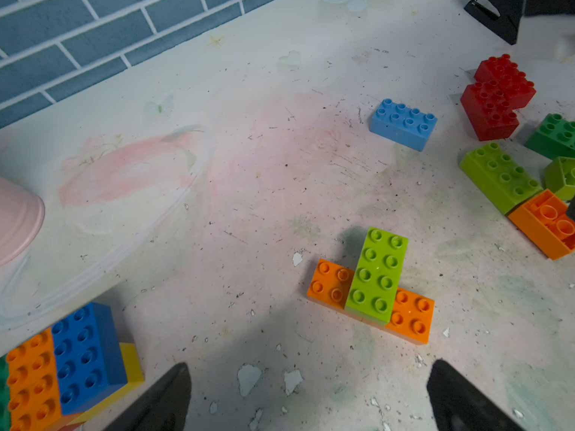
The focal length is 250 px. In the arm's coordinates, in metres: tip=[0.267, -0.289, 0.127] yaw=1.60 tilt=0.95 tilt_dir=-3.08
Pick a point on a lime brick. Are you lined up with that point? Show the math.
Lime brick: at (374, 287)
Going straight down, the gripper lands at: (316, 363)
Gap right in the image ~ 0.042 m
Gap up in the image ~ 0.045 m
Image right, in the arm's axes = (cos(yaw), sin(yaw)) = (cos(1.60), sin(1.60)) = (-0.029, 1.000)
Image up, in the arm's axes = (-sin(yaw), cos(yaw)) = (-1.000, -0.029)
Move = gap right * image right + gap up * image up = 0.042 * (-0.029, 1.000) + 0.045 * (-1.000, -0.029) = (-0.046, 0.041) m
Target = tip + move = (0.267, -0.289) + (-0.046, 0.041) = (0.221, -0.248) m
Distance to move = sqrt((-0.046)**2 + 0.041**2) = 0.062 m
Lined up (within 0.02 m)? 0.062 >= 0.02, so no
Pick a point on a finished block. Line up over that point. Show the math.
Finished block: at (399, 123)
Going straight down, the gripper lands at: (316, 363)
Gap right in the image ~ 0.091 m
Gap up in the image ~ 0.211 m
Image right, in the arm's axes = (cos(yaw), sin(yaw)) = (cos(1.60), sin(1.60)) = (-0.029, 1.000)
Image up, in the arm's axes = (-sin(yaw), cos(yaw)) = (-1.000, -0.029)
Move = gap right * image right + gap up * image up = 0.091 * (-0.029, 1.000) + 0.211 * (-1.000, -0.029) = (-0.214, 0.085) m
Target = tip + move = (0.267, -0.289) + (-0.214, 0.085) = (0.053, -0.204) m
Distance to move = sqrt((-0.214)**2 + 0.085**2) = 0.230 m
Already lined up (within 0.02 m)? 0.230 >= 0.02, so no
